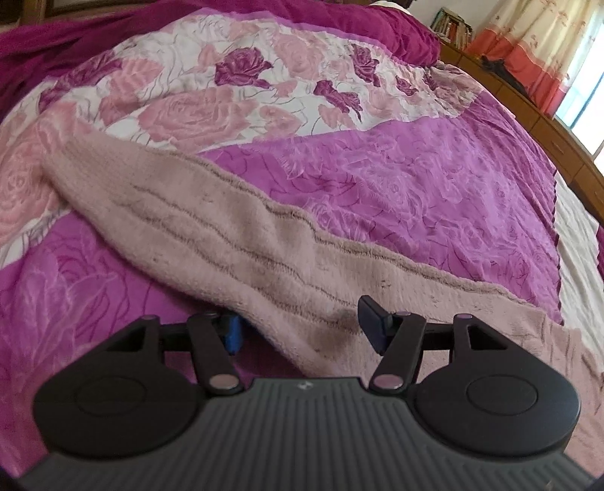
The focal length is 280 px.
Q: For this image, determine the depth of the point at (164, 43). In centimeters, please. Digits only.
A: 23.8
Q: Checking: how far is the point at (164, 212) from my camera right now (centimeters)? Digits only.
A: 15.3
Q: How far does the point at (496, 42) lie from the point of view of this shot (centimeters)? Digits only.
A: 152.2
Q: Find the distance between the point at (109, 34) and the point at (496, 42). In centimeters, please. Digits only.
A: 261.5
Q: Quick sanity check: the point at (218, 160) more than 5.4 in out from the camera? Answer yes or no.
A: yes
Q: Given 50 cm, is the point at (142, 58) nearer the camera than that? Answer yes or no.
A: yes
